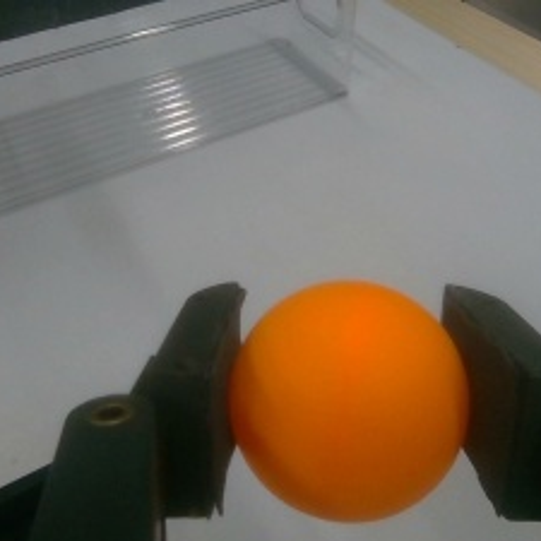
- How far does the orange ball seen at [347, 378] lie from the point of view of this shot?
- approx. 3 inches
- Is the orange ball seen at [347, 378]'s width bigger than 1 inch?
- yes
